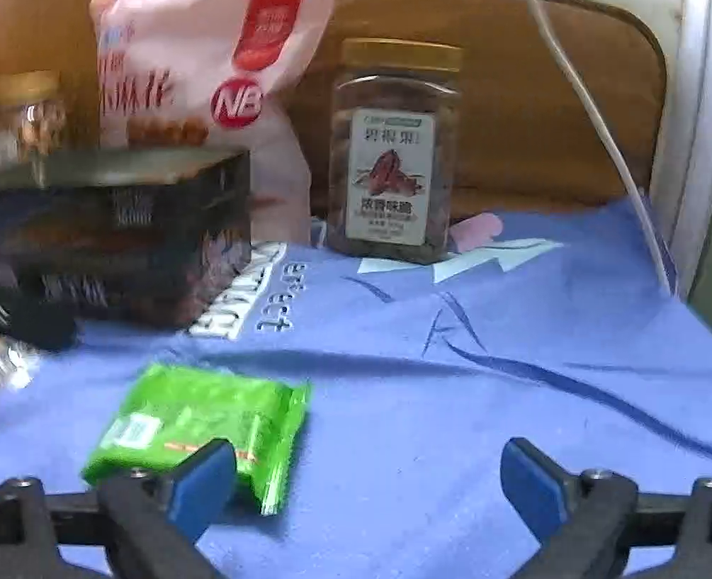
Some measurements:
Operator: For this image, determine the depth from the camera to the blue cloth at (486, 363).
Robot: The depth is 0.262 m.
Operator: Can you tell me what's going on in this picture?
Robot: A gripper with two blue-padded fingers faces a blue cloth holding a green packet, a dark box, gold-lidded jars and a pink bag, with a wooden panel behind.
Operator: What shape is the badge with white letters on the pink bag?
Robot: Round
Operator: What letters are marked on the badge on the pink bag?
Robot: White letters "NB"
